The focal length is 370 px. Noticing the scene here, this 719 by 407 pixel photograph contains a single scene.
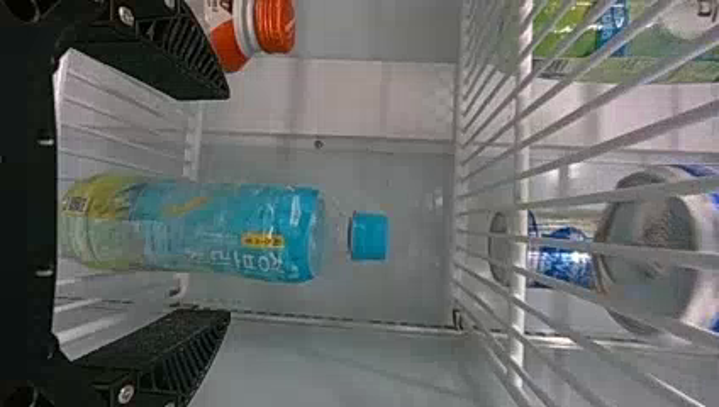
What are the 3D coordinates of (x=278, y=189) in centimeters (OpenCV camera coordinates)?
(-5.4, -0.8, 22.9)

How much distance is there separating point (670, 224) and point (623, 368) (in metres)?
0.047

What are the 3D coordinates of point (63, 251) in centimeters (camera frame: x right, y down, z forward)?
(-19.2, 3.2, 23.2)

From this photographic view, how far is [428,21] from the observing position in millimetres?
405

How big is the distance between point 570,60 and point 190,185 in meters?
0.256

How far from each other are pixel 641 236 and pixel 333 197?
1.038ft

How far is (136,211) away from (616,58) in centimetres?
31.4

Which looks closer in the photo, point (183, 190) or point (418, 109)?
point (183, 190)

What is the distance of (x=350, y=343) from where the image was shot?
0.999 feet

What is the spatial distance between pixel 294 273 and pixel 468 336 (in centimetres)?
17.9

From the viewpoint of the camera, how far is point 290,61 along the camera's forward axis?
0.402 metres

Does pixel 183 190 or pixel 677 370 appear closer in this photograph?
pixel 183 190

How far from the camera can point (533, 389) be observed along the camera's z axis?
0.553ft

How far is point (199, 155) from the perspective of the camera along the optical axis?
40.0 centimetres

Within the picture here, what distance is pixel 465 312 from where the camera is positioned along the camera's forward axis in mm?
333

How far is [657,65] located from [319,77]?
33.7 cm

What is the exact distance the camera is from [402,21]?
0.407m

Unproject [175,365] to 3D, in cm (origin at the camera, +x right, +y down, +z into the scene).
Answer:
(-6.9, 5.9, 13.2)

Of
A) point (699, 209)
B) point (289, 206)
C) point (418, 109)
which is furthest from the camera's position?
point (418, 109)

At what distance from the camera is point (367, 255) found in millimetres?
234

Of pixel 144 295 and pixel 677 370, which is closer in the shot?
pixel 677 370

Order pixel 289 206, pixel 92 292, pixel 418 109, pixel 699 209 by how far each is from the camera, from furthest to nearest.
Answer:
pixel 418 109 > pixel 92 292 > pixel 289 206 > pixel 699 209

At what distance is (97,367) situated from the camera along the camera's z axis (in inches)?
4.28
